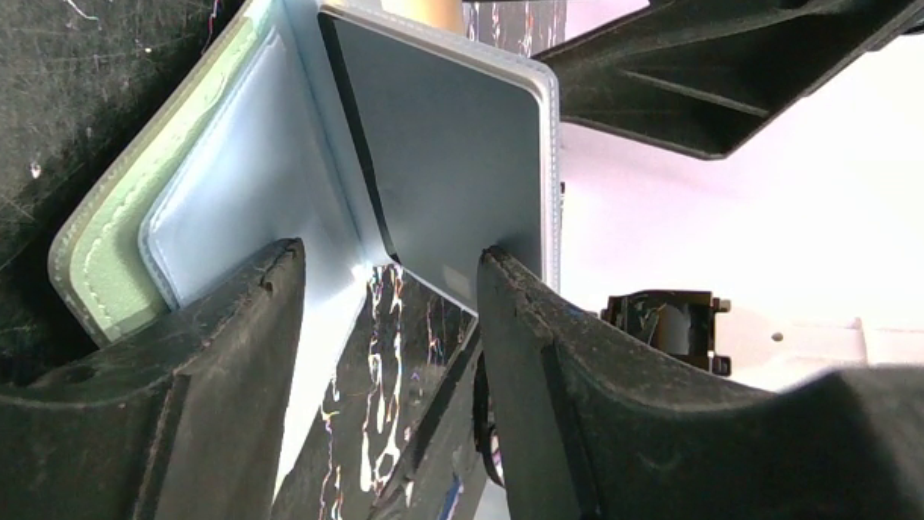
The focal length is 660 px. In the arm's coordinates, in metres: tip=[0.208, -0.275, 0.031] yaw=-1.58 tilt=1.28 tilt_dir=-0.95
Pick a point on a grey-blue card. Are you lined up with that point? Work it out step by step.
Grey-blue card: at (455, 150)
Spot straight below the gripper: (283, 242)
Gap right in the picture ≈ -0.004 m
Gap up in the picture ≈ 0.027 m
Picture right, in the arm's axes = (cos(yaw), sin(yaw)) = (cos(-1.58), sin(-1.58)) = (-0.009, -1.000)
Picture up, in the arm's axes = (-sin(yaw), cos(yaw)) = (1.000, -0.009)
Move = gap right × picture right + gap up × picture up = -0.004 × (-0.009, -1.000) + 0.027 × (1.000, -0.009) = (0.027, 0.004) m
Goal = tip + move = (0.208, -0.275) + (0.027, 0.004) = (0.235, -0.271) m
Length of the move = √(0.027² + 0.004²) = 0.027 m
Lined up (within 0.02 m)? 0.027 ≥ 0.02, so no
